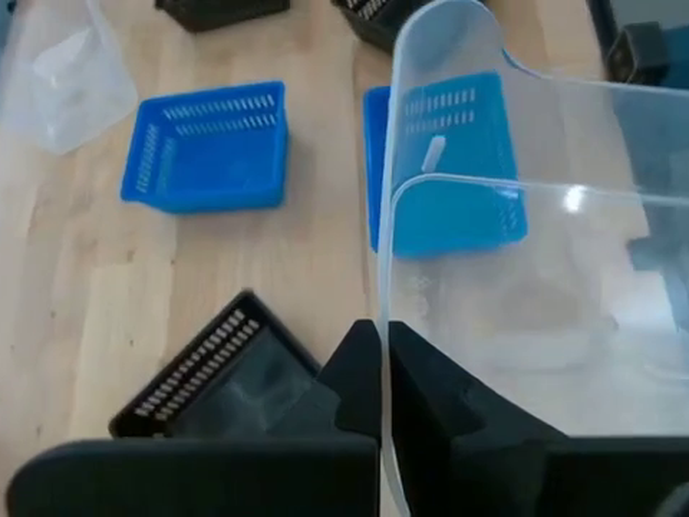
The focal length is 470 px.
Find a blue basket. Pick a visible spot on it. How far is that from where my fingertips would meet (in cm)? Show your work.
Where the fingertips would meet: pixel (381, 345), depth ≈ 11.0 cm
Blue basket: pixel (208, 142), depth ≈ 49.2 cm
Forward = object depth - fingertip depth = 49.2 - 11.0 = 38.2 cm
Right of the fingertips ≈ -14.7 cm
Down from the fingertips ≈ -14.7 cm
Total distance = √(forward² + right² + down²) = √(38.2² + (-14.7)² + (-14.7)²) = 43.5 cm
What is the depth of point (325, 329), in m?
0.408
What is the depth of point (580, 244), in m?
0.210
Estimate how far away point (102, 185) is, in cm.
51.0
